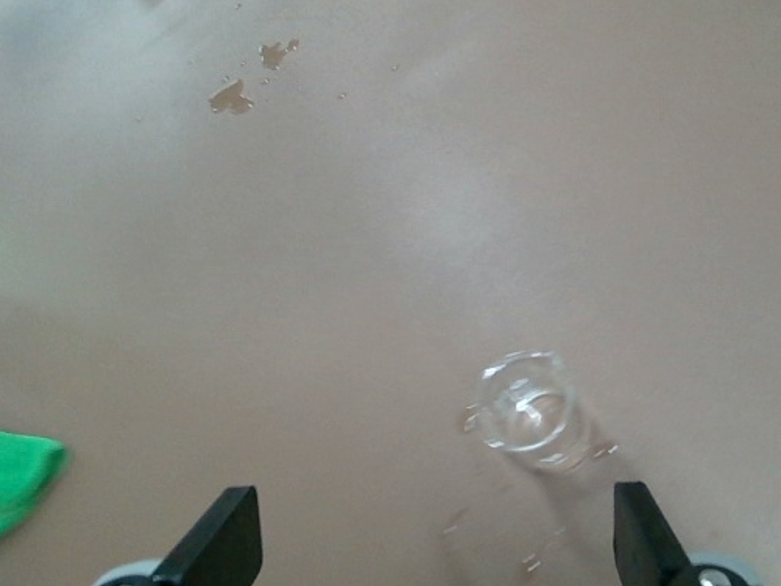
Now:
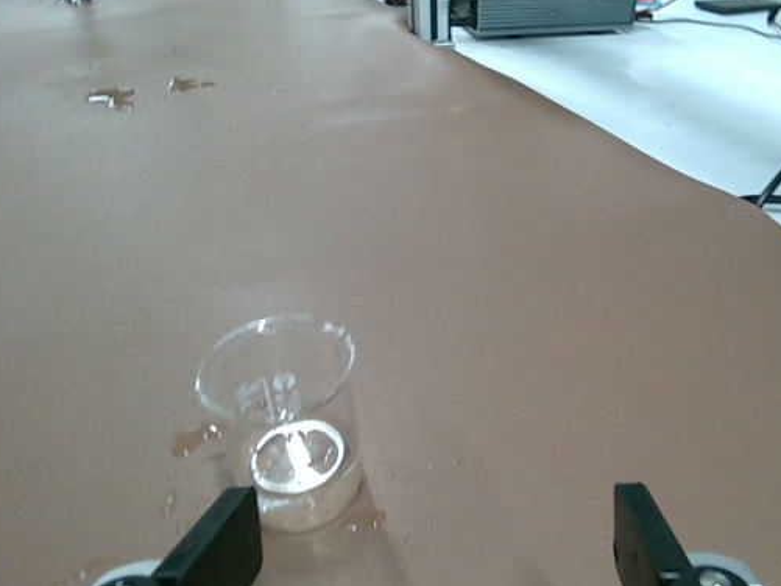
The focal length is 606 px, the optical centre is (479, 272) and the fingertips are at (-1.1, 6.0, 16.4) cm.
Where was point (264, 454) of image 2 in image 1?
[520, 426]
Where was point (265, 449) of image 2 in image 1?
[519, 423]
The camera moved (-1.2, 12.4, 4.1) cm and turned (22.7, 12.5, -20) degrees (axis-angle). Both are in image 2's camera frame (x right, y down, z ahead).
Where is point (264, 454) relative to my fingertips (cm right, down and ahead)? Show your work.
Same point in image 1: (520, 426)
Lens distortion: small
Corrected for the turn = (520, 426) rotated by (-22.7, -12.5, 20) degrees = (265, 711)
Parallax in y = 711 − 454 = 257 px
Pixels from centre = 711 − 272 = 439 px
Depth = (focal length × move down − pixels from centre × move ahead) / parallax = (606 × 12.4 − 439 × 4.1) / 257 = (7514.4 − 1799.9) / 257 = 5714.5 / 257 = 22.2 cm
Right of the camera = (x − centre x) × depth / focal length = (264 − 479) × 22.2 / 606 = -7.9 cm
Down from the camera = (y − centre y) × depth / focal length = (454 − 272) × 22.2 / 606 = 6.7 cm
From the fingertips = (right, down, depth) − fingertips = (-7.9, 6.7, 22.2) − (-1.1, 6.0, 16.4) = (-6.8, 0.7, 5.8) cm
Is that point where the fingertips would close? no
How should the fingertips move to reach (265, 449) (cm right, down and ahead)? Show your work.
Same point in image 1: (519, 423)
Lens distortion: small
Corrected for the turn = (519, 423) rotated by (-22.7, -12.5, 20) degrees = (265, 706)
Parallax in y = 706 − 449 = 257 px
Pixels from centre = 706 − 272 = 434 px
Depth = (focal length × move down − pixels from centre × move ahead) / parallax = (606 × 12.4 − 434 × 4.1) / 257 = (7514.4 − 1779.4) / 257 = 5735 / 257 = 22.3 cm
Right of the camera = (x − centre x) × depth / focal length = (265 − 479) × 22.3 / 606 = -7.9 cm
Down from the camera = (y − centre y) × depth / focal length = (449 − 272) × 22.3 / 606 = 6.5 cm
From the fingertips = (right, down, depth) − fingertips = (-7.9, 6.5, 22.3) − (-1.1, 6.0, 16.4) = (-6.8, 0.5, 5.9) cm
Is that point where the fingertips would close? no
